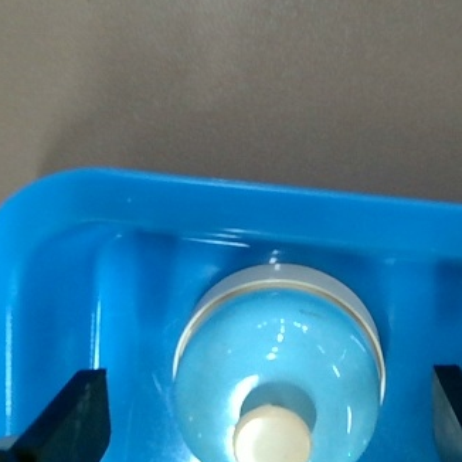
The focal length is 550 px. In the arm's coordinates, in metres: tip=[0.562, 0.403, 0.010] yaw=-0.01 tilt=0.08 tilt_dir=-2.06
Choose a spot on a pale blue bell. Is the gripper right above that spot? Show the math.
Pale blue bell: at (278, 366)
Spot straight below the gripper: (270, 376)
Gap right in the picture ≈ 0.005 m
Gap up in the picture ≈ 0.019 m
Picture right, in the arm's axes = (cos(yaw), sin(yaw)) = (cos(-0.01), sin(-0.01)) = (1.000, -0.010)
Picture up, in the arm's axes = (-sin(yaw), cos(yaw)) = (0.010, 1.000)
Move = gap right · picture right + gap up · picture up = 0.005 · (1.000, -0.010) + 0.019 · (0.010, 1.000) = (0.005, 0.019) m
New position = tip + move = (0.562, 0.403) + (0.005, 0.019) = (0.567, 0.422) m
Distance to move = √(0.005² + 0.019²) = 0.01965 m
Lined up (within 0.02 m)? 0.01965 < 0.02, so yes
